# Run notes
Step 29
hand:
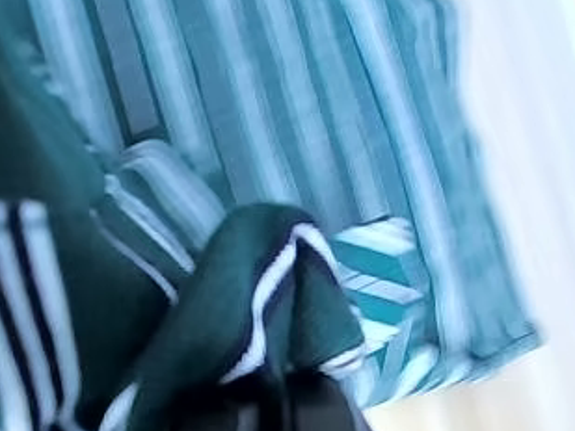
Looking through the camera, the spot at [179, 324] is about 7.4 cm away.
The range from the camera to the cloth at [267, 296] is 8.1 cm.
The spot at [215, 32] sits 23.2 cm from the camera.
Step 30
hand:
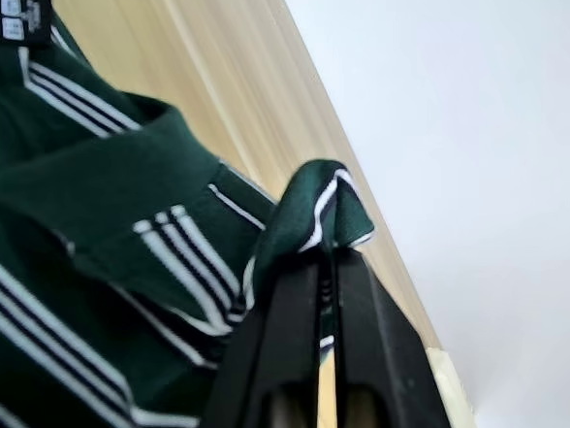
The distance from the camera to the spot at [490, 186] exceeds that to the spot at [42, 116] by 32.6 cm.
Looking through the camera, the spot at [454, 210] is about 51.6 cm away.
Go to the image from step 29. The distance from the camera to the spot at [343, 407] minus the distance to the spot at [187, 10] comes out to -15.5 cm.
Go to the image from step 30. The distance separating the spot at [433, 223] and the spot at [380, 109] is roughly 23.0 cm.
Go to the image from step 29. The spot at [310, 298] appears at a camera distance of 8.7 cm.
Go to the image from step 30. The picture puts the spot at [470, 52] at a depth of 45.0 cm.
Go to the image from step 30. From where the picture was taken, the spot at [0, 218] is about 13.0 cm away.
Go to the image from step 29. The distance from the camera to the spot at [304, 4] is 28.0 cm.
